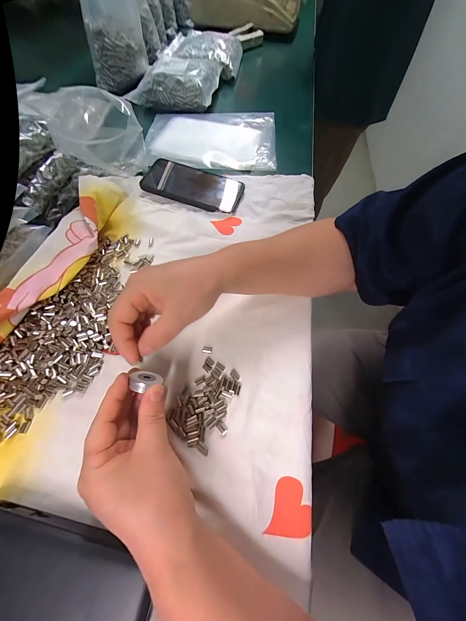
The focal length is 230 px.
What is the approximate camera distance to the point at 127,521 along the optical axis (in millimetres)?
152

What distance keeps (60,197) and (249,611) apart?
0.50 m

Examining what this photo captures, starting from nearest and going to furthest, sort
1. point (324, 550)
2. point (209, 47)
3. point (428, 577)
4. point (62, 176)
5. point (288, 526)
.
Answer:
1. point (428, 577)
2. point (288, 526)
3. point (324, 550)
4. point (62, 176)
5. point (209, 47)

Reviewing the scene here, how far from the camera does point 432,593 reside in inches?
6.13

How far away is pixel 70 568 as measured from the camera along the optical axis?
0.562ft

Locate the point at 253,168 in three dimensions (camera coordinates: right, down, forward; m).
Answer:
(0.038, -0.264, 0.434)

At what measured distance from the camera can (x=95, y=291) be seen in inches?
11.89

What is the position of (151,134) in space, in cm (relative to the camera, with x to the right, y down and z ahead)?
(-16.6, -35.8, 47.5)

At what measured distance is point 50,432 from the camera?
23.0cm

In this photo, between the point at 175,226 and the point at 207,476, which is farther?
the point at 175,226

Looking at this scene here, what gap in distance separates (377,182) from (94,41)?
0.92 m

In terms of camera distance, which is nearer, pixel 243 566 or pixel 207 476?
pixel 243 566

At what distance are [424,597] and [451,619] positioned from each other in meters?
0.01

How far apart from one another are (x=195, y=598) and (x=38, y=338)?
268 mm

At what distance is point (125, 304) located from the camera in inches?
7.30

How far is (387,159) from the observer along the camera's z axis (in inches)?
31.29

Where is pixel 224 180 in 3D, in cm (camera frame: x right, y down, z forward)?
(-1.4, -22.0, 39.5)

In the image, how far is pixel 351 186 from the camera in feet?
2.80

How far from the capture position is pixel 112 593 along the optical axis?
0.554 ft

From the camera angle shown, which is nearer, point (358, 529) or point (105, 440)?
point (105, 440)

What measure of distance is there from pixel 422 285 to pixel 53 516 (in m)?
0.37

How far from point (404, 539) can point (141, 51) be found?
0.90 metres

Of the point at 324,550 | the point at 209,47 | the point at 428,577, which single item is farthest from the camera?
the point at 209,47
